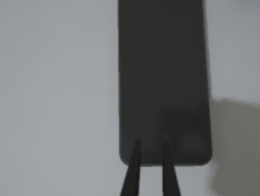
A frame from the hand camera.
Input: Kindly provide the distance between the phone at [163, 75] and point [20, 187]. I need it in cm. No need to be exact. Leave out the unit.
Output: 15
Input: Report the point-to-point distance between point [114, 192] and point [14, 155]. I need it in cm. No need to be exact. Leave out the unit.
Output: 9
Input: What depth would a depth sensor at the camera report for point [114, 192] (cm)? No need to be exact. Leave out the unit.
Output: 21
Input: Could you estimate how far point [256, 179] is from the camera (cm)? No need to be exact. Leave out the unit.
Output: 19
